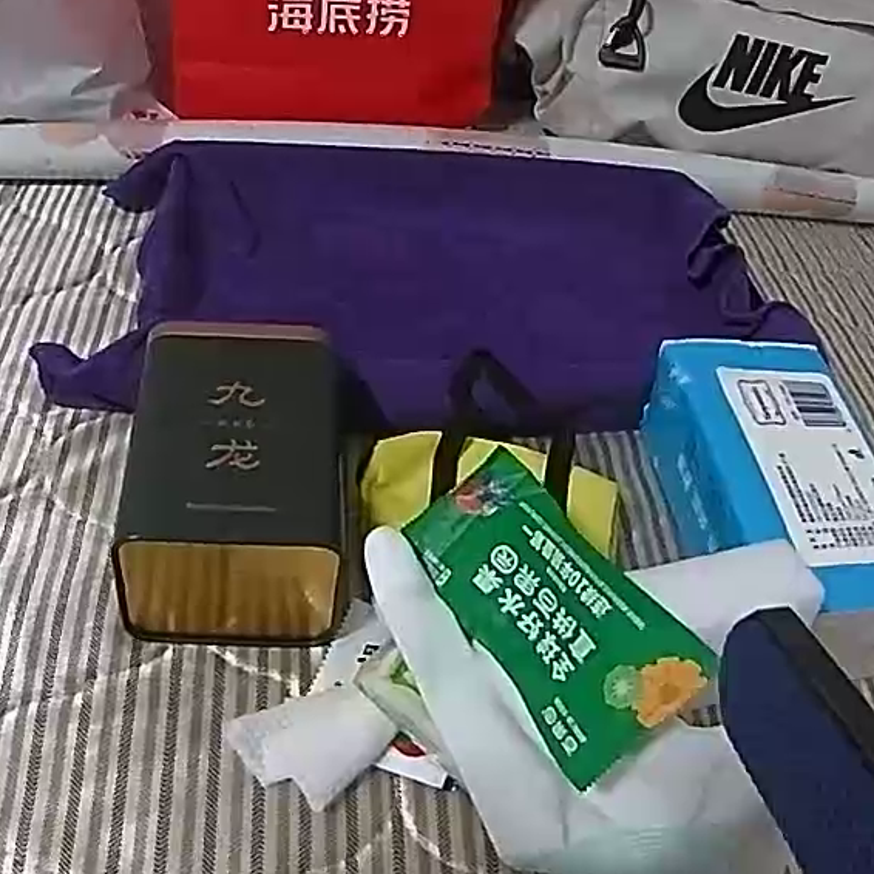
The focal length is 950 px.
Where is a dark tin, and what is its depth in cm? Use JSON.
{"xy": [232, 477], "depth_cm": 33.1}
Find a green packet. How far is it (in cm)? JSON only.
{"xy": [545, 632], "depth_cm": 28.3}
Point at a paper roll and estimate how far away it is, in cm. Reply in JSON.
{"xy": [839, 195], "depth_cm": 62.1}
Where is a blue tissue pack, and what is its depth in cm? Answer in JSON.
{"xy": [792, 477], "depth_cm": 35.0}
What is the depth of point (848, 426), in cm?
37.8
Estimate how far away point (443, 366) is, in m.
0.42
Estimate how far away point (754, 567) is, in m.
0.28
